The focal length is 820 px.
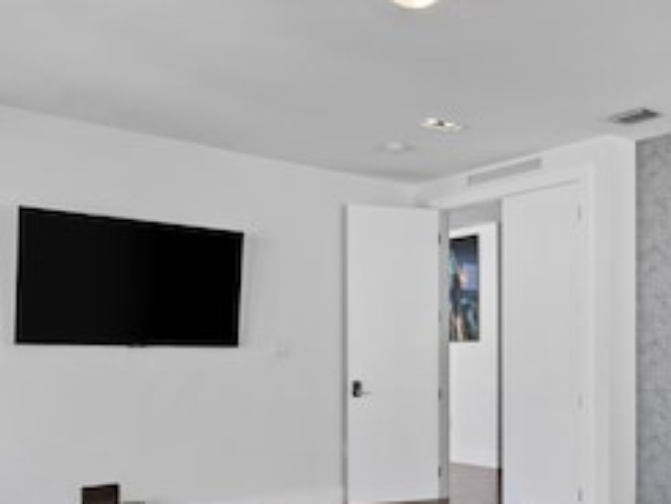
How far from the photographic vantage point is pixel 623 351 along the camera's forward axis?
5.47m

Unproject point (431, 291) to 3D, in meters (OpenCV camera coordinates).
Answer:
(0.85, 0.36, 7.06)

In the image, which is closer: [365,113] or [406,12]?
[406,12]

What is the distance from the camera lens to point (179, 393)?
5938mm

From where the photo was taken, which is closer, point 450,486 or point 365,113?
point 365,113

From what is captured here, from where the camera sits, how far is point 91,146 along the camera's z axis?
583 cm

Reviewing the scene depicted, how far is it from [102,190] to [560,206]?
3136 mm

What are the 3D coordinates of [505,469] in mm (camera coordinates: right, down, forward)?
(1317, 1683, 6058)

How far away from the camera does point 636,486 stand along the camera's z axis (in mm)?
5324

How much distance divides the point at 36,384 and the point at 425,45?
3221mm

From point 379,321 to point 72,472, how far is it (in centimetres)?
262

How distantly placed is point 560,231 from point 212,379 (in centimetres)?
275

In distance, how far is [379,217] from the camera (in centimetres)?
696

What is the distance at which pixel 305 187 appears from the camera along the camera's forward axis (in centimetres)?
677

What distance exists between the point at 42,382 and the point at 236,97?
2167 mm

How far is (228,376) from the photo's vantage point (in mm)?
6183

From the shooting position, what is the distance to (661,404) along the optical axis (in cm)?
526

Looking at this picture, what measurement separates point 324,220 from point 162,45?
272 cm

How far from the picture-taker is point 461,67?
4.40m

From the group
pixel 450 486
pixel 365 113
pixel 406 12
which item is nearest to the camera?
pixel 406 12

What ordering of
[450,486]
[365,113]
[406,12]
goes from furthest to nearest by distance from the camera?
[450,486] → [365,113] → [406,12]

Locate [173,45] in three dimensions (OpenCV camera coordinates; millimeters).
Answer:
(-744, -973, 4329)
